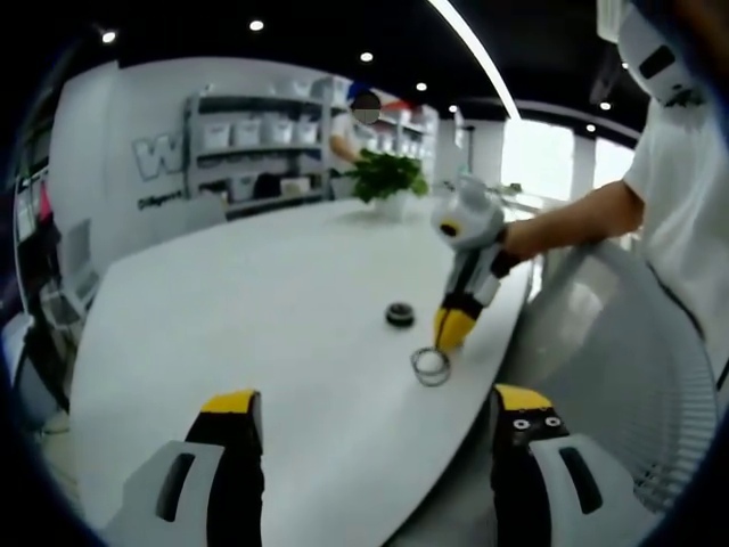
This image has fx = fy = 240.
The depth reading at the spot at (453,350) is 0.293 m.
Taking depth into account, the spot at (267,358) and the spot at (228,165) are 2.670 m apart.
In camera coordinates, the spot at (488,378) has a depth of 0.244 m.
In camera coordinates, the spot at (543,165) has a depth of 3.597 m.
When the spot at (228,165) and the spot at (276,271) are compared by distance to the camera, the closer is the spot at (276,271).
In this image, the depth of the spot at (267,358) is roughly 0.269 m.
